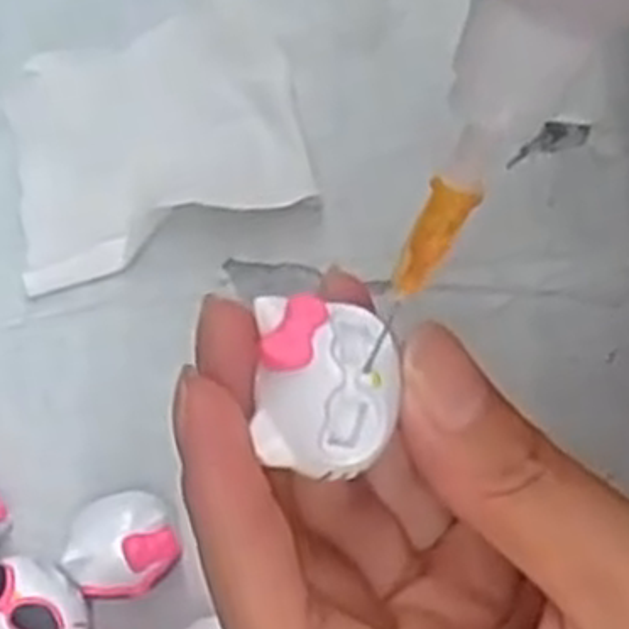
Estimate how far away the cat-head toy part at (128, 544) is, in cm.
27.5
